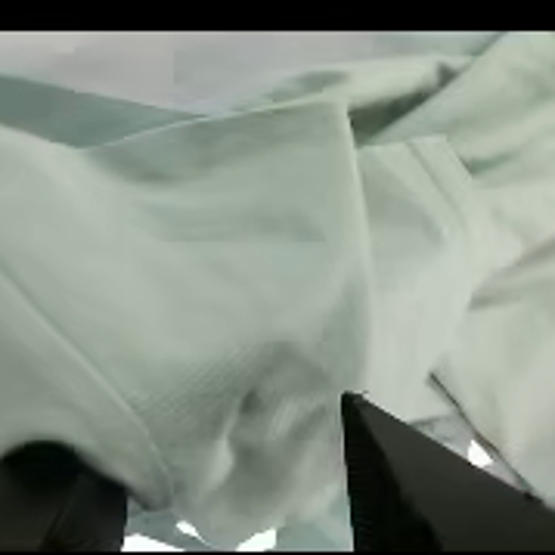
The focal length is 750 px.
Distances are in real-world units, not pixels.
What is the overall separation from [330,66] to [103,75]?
9.6cm

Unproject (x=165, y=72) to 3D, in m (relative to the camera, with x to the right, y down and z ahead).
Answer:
(-0.035, -0.065, 0.236)

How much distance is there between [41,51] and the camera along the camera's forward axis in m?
0.207

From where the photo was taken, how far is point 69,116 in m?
0.216

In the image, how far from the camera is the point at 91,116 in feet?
0.725

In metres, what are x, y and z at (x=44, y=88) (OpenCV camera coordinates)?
(-0.066, -0.053, 0.210)

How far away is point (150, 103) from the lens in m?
0.234

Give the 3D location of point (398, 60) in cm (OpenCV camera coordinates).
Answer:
(4.9, -8.8, 30.9)

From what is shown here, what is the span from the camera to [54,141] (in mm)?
214

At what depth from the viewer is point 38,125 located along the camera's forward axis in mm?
210

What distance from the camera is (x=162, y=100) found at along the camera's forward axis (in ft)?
0.778

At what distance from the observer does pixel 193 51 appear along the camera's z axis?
0.242 m

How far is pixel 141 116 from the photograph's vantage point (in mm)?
233
